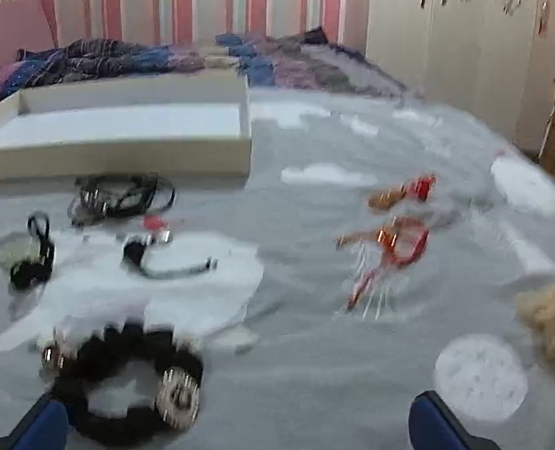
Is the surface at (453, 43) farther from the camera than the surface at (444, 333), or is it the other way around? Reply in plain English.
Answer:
The surface at (453, 43) is deeper.
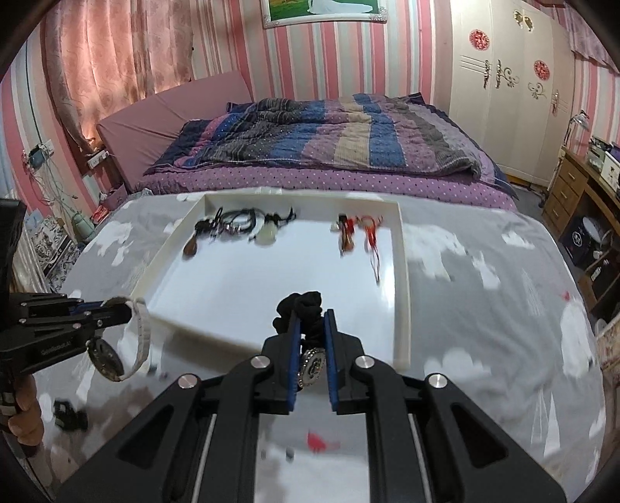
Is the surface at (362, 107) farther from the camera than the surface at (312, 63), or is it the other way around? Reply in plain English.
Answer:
The surface at (312, 63) is deeper.
